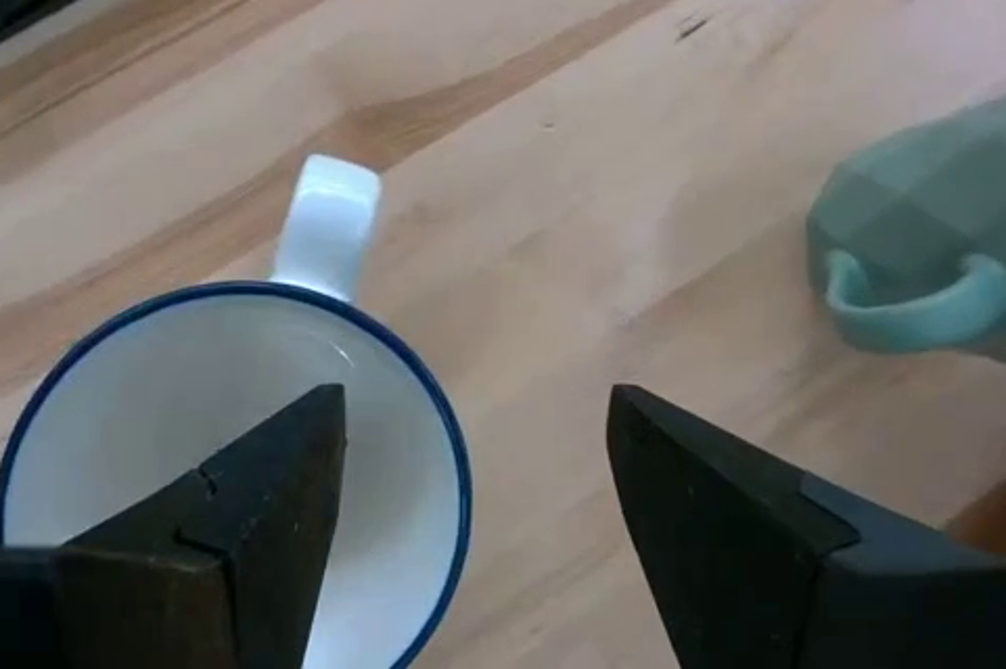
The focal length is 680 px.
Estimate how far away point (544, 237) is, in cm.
23.4
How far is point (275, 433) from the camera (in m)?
0.084
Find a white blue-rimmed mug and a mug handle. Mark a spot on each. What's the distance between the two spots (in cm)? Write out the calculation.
White blue-rimmed mug: at (199, 362), depth ≈ 11.9 cm
Mug handle: at (333, 205), depth ≈ 13.1 cm
Difference in the image plane ≈ 3.6 cm
Depth difference = 13.1 − 11.9 = 1.2 cm
Distance = √(difference in the image plane² + depth difference²) = √(3.6² + 1.2²) = 3.8 cm
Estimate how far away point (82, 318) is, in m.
0.216
